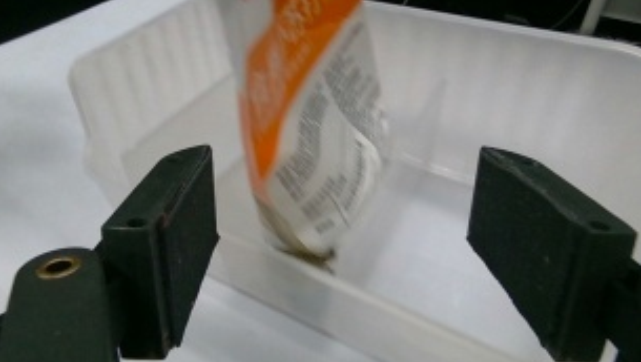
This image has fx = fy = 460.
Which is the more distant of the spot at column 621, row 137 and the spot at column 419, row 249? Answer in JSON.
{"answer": "spot at column 419, row 249"}
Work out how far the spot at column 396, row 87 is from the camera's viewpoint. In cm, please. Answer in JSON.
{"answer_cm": 25.1}
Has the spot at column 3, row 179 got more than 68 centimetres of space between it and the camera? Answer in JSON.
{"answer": false}
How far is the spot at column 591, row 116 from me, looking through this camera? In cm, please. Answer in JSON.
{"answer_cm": 21.3}
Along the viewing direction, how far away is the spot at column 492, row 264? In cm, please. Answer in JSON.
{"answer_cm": 9.7}
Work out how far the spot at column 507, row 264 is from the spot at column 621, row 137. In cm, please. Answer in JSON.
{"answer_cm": 15.0}
